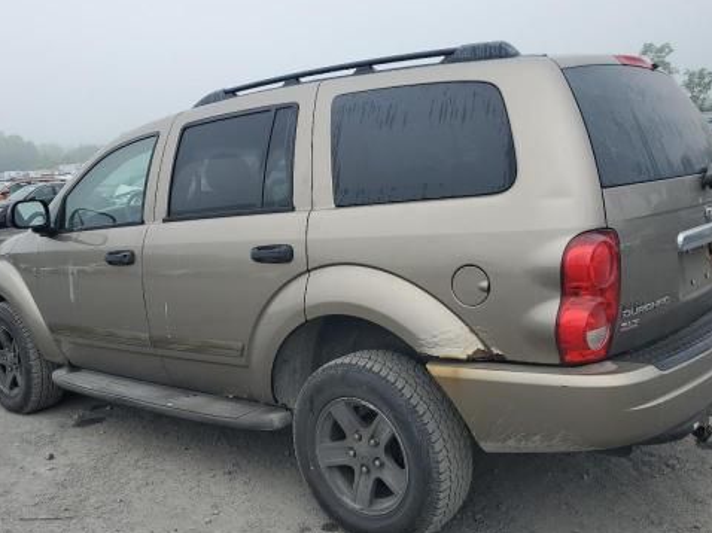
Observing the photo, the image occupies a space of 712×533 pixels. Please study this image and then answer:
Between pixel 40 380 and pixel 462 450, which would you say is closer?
pixel 462 450

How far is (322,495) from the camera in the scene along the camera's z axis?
3.00 meters

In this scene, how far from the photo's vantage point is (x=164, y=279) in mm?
3515

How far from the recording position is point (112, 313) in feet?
12.6

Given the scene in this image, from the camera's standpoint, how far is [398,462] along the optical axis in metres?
2.85

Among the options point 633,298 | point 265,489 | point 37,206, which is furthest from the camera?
point 37,206

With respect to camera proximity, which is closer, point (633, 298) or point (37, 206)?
point (633, 298)

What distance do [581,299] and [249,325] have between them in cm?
150

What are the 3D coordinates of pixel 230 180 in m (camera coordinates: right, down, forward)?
(-0.60, -0.41, 3.41)

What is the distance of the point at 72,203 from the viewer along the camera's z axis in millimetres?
4246

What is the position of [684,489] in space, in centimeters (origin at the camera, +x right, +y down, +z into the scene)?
(150, 102, 323)

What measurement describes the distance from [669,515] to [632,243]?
1.32 meters

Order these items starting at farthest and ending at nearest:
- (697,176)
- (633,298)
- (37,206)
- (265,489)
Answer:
(37,206) → (265,489) → (697,176) → (633,298)

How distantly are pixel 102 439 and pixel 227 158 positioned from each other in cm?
195

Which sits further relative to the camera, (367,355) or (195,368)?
(195,368)

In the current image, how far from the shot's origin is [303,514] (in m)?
3.19

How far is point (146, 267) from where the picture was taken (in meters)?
3.60

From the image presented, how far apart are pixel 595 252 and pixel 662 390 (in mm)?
544

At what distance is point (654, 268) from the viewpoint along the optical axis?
258 cm

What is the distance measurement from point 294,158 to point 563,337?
142cm

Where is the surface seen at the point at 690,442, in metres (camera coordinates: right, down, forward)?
(1.75, 0.92, 3.71)

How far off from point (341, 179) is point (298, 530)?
1.53m

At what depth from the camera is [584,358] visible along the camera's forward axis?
7.87ft
